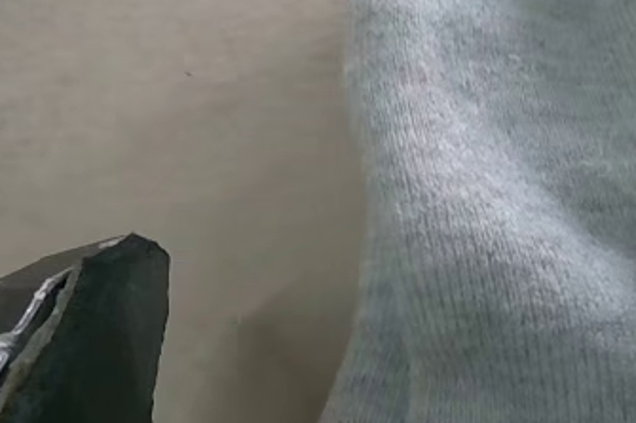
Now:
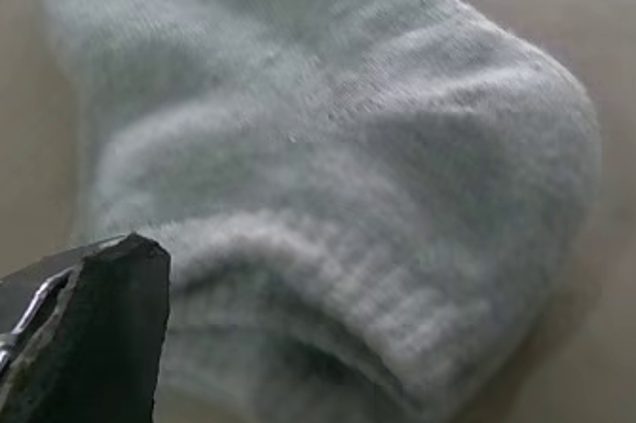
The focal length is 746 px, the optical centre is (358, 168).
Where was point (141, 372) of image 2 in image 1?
on the gripper
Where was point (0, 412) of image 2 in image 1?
on the gripper
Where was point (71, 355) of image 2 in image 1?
on the gripper
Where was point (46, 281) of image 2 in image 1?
on the gripper
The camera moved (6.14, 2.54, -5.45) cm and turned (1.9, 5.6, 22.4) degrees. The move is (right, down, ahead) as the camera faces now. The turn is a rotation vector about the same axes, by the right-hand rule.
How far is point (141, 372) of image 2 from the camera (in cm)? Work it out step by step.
Same point in image 1: it moves with the camera, so can't triangulate
Estimated depth: about 8.7 cm
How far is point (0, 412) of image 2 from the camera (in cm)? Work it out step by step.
Same point in image 1: it moves with the camera, so can't triangulate
Estimated depth: about 6.0 cm
